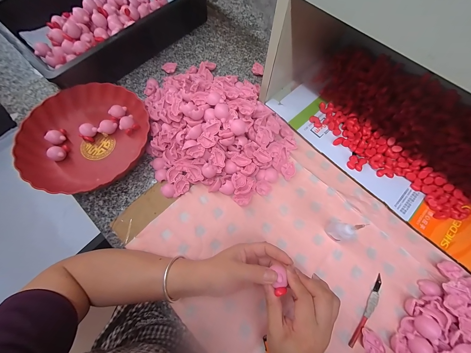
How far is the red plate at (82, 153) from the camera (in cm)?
41.4
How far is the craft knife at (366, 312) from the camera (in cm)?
32.2
